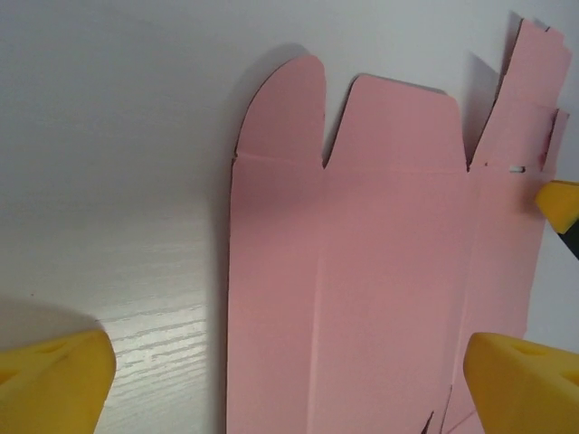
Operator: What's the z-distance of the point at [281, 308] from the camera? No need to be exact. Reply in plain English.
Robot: The camera sees the point at [281, 308] at a depth of 13cm.
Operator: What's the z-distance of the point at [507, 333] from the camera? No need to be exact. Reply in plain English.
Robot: The camera sees the point at [507, 333] at a depth of 29cm.
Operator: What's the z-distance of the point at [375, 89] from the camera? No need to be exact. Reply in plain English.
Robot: The camera sees the point at [375, 89] at a depth of 14cm.
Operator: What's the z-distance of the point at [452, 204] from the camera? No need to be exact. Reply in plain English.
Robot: The camera sees the point at [452, 204] at a depth of 20cm.
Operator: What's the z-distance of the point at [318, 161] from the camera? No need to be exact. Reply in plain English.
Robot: The camera sees the point at [318, 161] at a depth of 13cm.
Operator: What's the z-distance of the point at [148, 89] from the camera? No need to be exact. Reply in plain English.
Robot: The camera sees the point at [148, 89] at a depth of 9cm.
